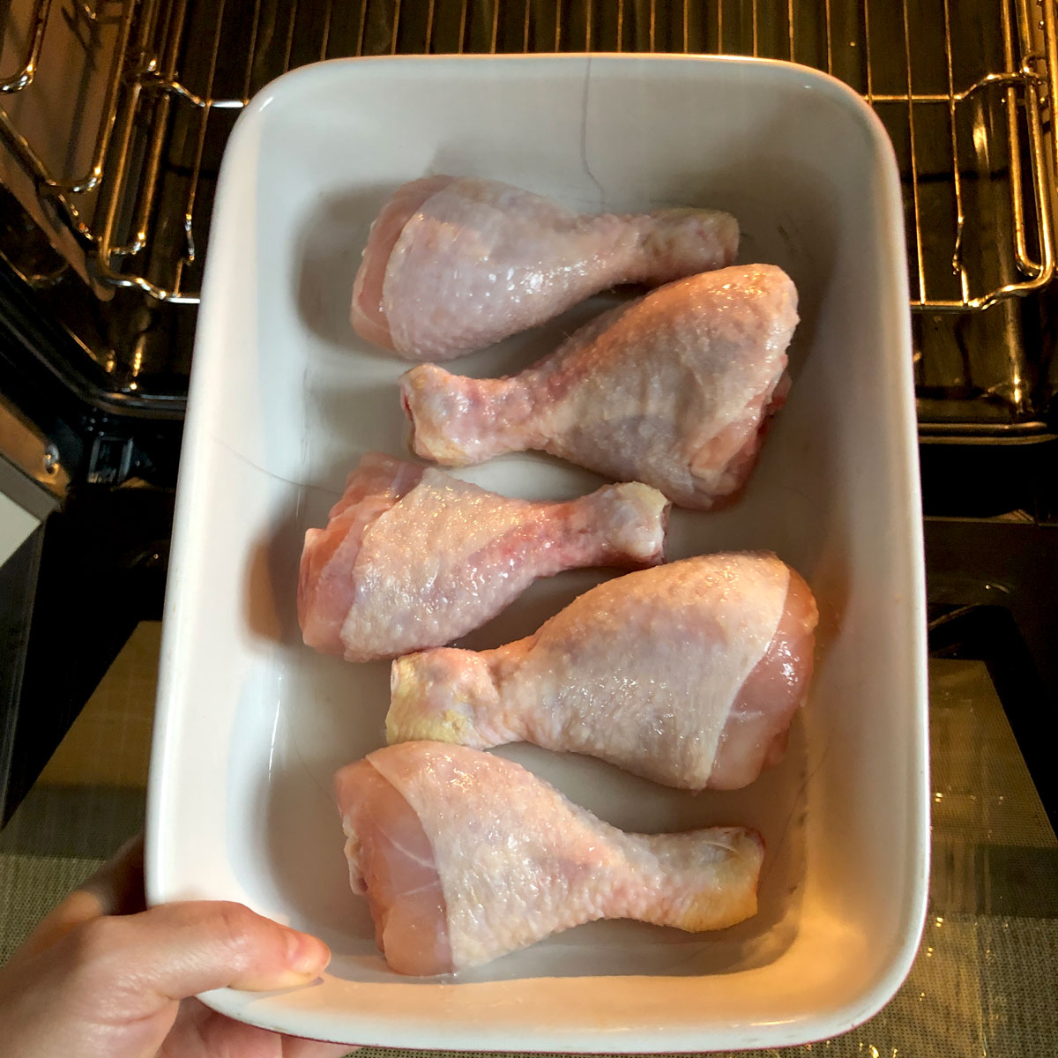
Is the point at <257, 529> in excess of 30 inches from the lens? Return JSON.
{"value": false}
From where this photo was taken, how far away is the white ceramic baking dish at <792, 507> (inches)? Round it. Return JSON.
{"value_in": 17}
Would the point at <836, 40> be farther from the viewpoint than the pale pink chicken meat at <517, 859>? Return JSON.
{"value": true}
